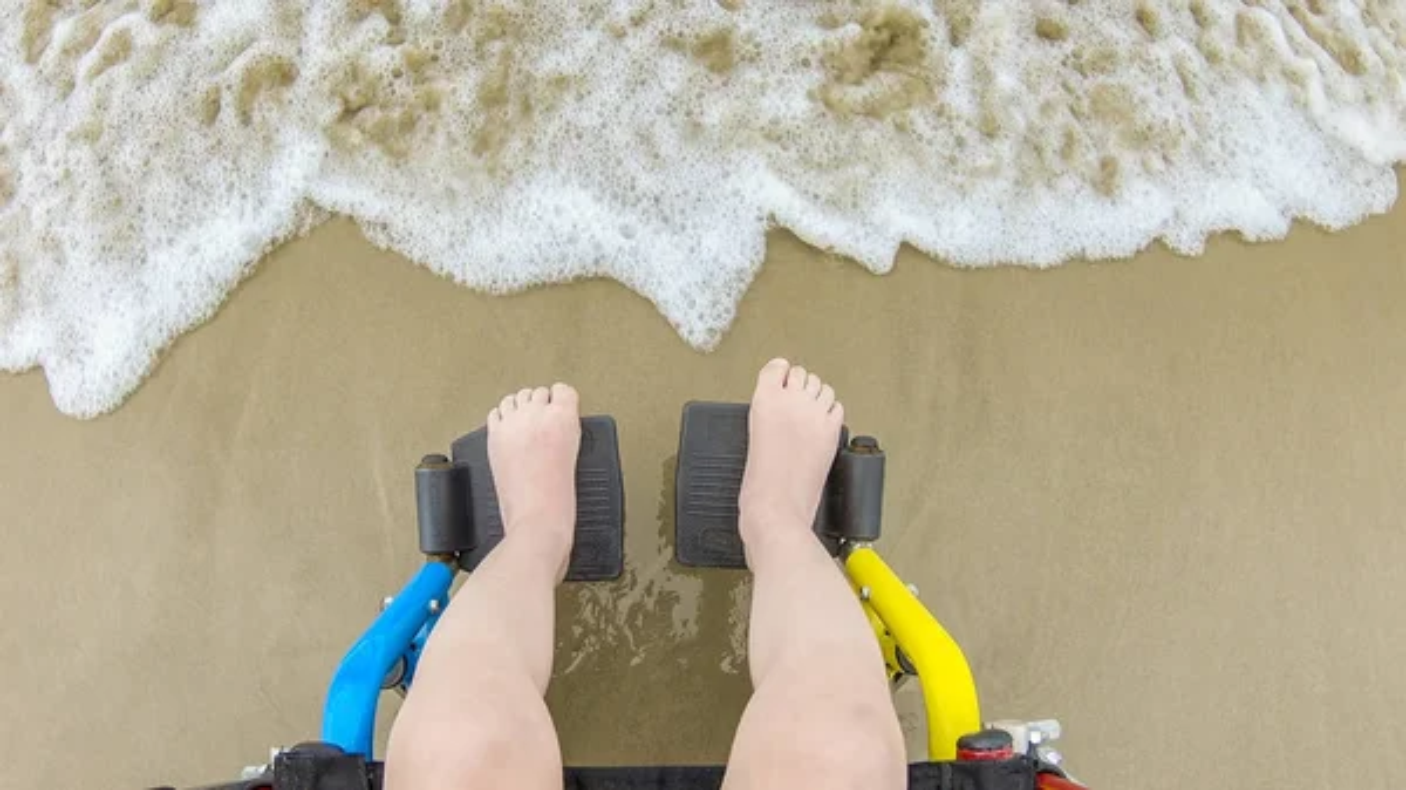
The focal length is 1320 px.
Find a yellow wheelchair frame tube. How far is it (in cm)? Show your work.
Location: (917, 648)
Edges: (856, 545), (966, 732)
Span in pixels = √((966 - 856)² + (732 - 545)²) = 217 px
Real span ≈ 18.7 cm
Depth = focal length × real span / span in pixels = 1320 × 18.7 / 217 = 113.8 cm
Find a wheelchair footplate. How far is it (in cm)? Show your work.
Location: (483, 523)
Edges: (418, 502), (624, 505)
Span in pixels = √((624 - 418)² + (505 - 502)²) = 206 px
Real span ≈ 20.3 cm
Depth = focal length × real span / span in pixels = 1320 × 20.3 / 206 = 130.1 cm
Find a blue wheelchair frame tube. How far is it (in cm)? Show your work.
Location: (383, 659)
Edges: (331, 741), (441, 563)
Span in pixels = √((441 - 331)² + (741 - 563)²) = 209 px
Real span ≈ 17.8 cm
Depth = focal length × real span / span in pixels = 1320 × 17.8 / 209 = 112.4 cm
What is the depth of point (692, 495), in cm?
130.7
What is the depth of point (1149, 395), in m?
1.417
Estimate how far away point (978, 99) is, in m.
1.475
